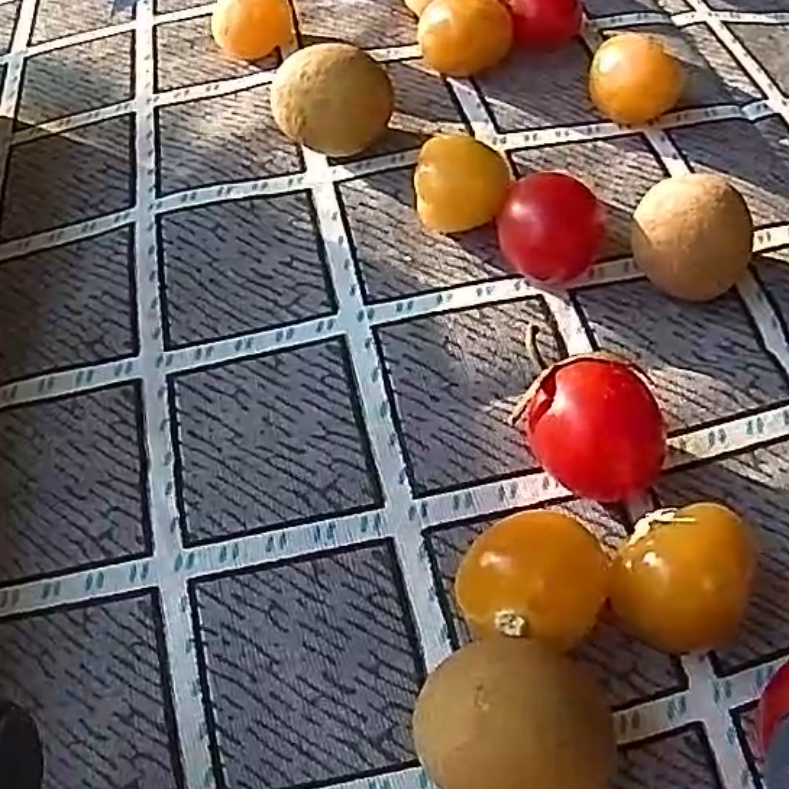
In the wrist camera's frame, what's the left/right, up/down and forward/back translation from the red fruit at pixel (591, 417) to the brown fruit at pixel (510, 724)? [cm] left: 1.5; down: 4.0; back: 2.6
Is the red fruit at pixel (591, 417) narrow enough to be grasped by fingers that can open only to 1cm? No
